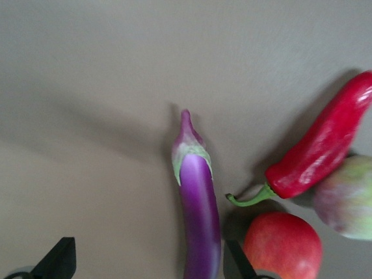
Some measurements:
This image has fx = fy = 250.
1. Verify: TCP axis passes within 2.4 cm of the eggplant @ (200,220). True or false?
false
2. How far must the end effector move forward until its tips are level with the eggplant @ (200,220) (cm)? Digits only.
9.7
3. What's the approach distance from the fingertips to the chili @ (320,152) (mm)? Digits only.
64
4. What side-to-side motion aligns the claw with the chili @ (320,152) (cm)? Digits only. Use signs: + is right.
+14.8
